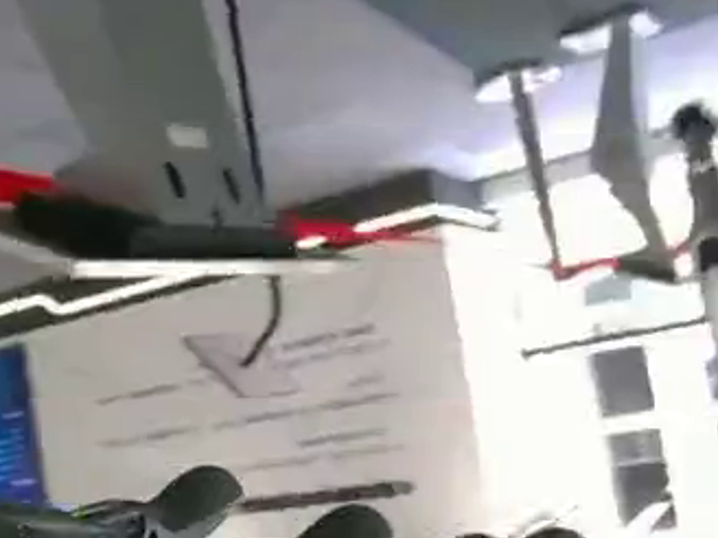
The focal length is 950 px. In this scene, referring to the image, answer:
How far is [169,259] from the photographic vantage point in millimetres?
1106

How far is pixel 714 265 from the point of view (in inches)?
74.20

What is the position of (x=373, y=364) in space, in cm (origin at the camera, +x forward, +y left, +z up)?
(569.9, -7.8, -58.2)

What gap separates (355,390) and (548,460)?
52.21 inches

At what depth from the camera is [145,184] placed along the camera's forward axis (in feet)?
3.820

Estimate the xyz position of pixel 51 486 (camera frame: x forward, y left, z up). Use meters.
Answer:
(6.474, 2.166, -1.535)

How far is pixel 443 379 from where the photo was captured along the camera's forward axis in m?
5.563

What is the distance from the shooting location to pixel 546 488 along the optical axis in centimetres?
595.1

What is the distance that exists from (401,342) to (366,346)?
221mm

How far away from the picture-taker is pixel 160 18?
4.188ft

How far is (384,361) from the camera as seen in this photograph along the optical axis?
568.1 centimetres

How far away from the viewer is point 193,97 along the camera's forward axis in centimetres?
128.1

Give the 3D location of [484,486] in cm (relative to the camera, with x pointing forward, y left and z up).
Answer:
(544.0, -72.1, -126.6)

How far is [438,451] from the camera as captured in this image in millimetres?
5548
